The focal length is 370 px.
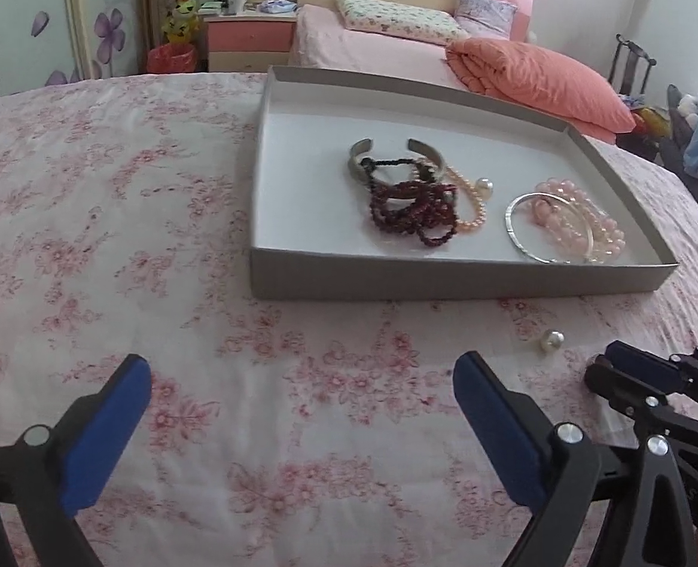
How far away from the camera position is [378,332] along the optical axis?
0.17 m

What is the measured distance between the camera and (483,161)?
0.28 m

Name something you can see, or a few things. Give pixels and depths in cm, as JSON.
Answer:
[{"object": "round table", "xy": [6, 225], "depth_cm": 15.5}, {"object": "pearl pendant", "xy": [551, 342], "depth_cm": 17.4}, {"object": "tray", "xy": [425, 279], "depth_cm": 16.5}, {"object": "orange duvet", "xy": [539, 76], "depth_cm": 96.2}]

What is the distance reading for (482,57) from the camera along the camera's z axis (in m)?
1.08

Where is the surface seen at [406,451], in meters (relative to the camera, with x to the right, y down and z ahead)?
(0.025, 0.068, 0.137)

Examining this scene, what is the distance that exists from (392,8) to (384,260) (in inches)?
75.95

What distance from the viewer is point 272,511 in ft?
0.37

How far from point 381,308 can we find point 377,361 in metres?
0.03

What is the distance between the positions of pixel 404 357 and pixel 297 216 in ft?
0.32

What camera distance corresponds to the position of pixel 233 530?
0.345 ft

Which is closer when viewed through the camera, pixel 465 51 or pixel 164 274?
pixel 164 274

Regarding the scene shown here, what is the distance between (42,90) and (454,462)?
1.646 ft

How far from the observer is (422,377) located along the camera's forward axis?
158 millimetres

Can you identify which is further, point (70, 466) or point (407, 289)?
point (407, 289)

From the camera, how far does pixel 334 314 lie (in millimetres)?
169

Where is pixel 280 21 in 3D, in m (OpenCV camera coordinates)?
(-0.297, -1.260, 1.421)

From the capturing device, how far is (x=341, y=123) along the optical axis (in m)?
0.27

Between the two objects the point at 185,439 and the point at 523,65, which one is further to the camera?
the point at 523,65
